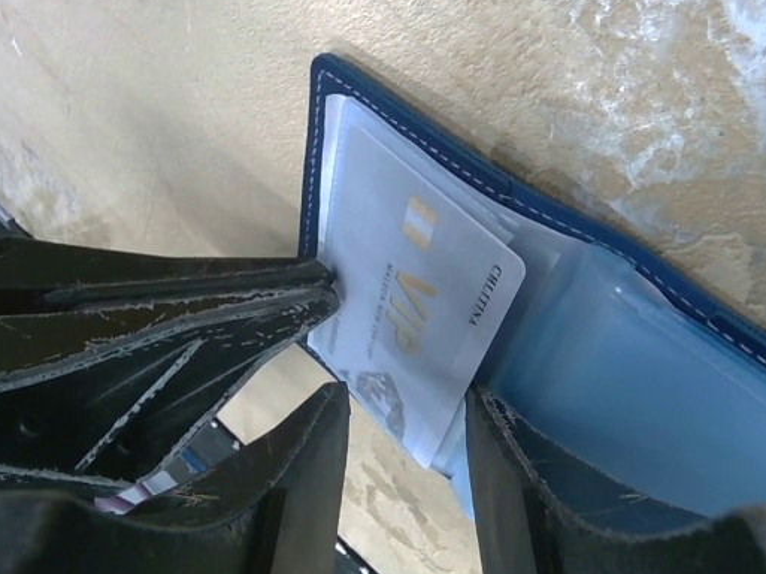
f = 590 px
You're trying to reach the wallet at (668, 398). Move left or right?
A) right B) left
A)
